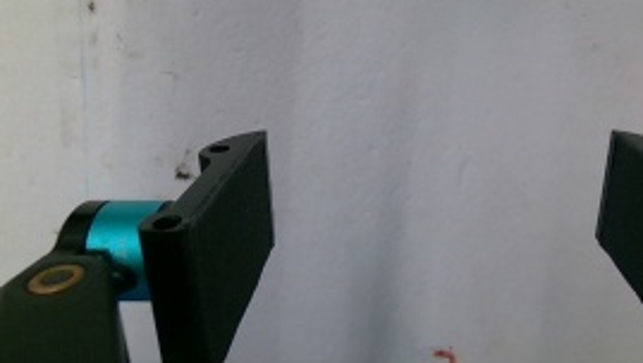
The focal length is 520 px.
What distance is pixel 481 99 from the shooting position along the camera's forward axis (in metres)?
0.21

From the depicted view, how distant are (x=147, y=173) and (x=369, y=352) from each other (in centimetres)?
12.1

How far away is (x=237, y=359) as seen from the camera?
0.768 feet

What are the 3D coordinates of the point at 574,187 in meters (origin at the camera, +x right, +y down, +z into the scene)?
(0.107, 0.003, 0.207)

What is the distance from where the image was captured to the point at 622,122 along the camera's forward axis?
0.659ft

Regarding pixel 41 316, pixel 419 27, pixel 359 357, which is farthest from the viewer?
pixel 359 357

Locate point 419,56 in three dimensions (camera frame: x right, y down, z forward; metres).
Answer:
(0.040, -0.051, 0.207)

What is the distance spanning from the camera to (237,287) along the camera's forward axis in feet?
0.30

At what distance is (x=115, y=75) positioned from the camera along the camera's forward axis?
0.729 feet

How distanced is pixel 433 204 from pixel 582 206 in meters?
0.06

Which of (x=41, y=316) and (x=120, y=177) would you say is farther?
(x=120, y=177)

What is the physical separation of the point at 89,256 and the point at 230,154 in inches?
1.21

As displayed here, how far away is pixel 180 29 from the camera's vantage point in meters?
0.22

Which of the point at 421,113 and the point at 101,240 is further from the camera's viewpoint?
the point at 421,113

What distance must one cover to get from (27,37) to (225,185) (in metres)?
0.18

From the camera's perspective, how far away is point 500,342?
0.22 meters

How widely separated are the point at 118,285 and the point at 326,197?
140 mm

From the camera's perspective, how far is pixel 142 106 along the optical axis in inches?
8.77

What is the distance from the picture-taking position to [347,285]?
0.22m

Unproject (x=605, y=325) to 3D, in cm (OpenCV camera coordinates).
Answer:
(12.4, 6.3, 21.4)

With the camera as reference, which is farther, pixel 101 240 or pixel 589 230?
pixel 589 230

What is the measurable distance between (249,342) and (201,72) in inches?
4.56

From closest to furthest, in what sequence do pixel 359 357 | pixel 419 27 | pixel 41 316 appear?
1. pixel 41 316
2. pixel 419 27
3. pixel 359 357
